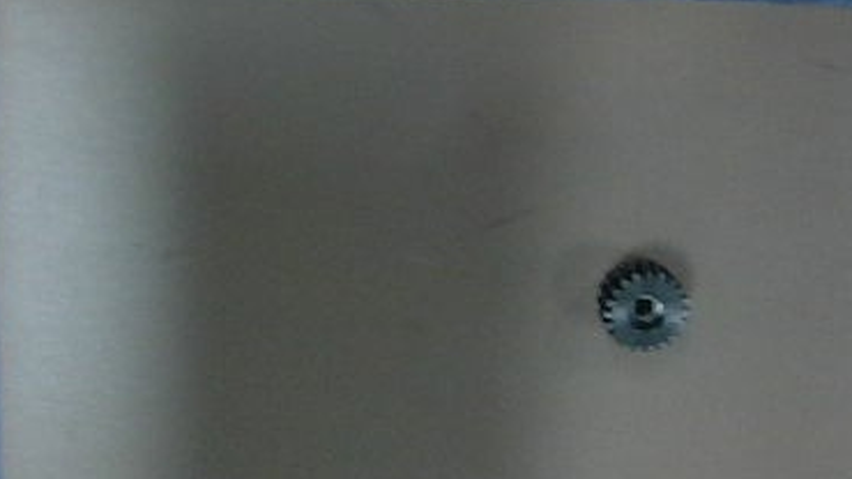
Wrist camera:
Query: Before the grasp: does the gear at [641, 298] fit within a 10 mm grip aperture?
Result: nope
